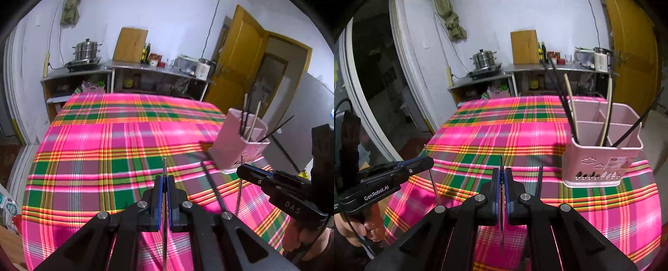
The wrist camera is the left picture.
Question: Is the wooden board seen at (131,44) at a shallower depth than point (213,149)? (Y/N)
Answer: N

Question: From the camera's point of view, is the plaid tablecloth seen at (104,146) or the steamer pot seen at (86,48) farther away?
Answer: My answer is the steamer pot.

Question: What's the distance to the metal counter seen at (146,66) from the camera position in mm?
Answer: About 1097 millimetres.

Question: I want the one farther from the camera, the pink divided utensil holder seen at (239,143) or the yellow door seen at (235,62).
Answer: The yellow door.

Question: In terms of distance to the camera, which is greater: point (217,67) or point (64,132)?
Answer: I'd go with point (217,67).

Question: Figure out whether point (229,183) or point (68,111) is nearer the camera.
Answer: Point (229,183) is closer.

Question: Tell me how far into the scene point (188,224) sits, measured from the camera. Answer in mm.
Answer: Depth: 64 millimetres.

Question: How far back from the lens is point (140,90) in mm?
Answer: Approximately 1436 millimetres.

